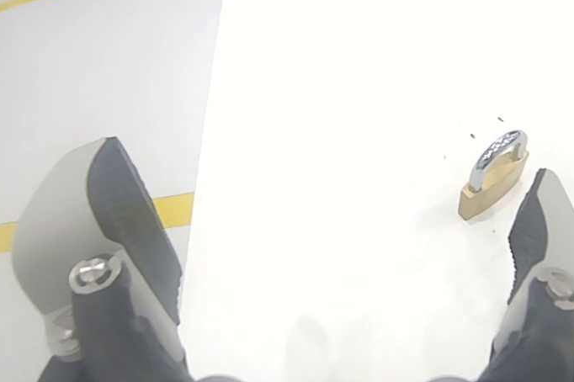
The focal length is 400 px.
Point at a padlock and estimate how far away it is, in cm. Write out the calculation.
Location: (495, 178)
Edges: (462, 218), (525, 133)
Span in pixels = sqrt((525 - 462)**2 + (218 - 133)**2) = 106 px
Physical span ~ 5.9 cm
Depth = focal length * physical span / span in pixels = 400 * 5.9 / 106 = 22.3 cm
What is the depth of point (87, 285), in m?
0.077
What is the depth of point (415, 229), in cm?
24.6
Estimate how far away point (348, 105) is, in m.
0.306
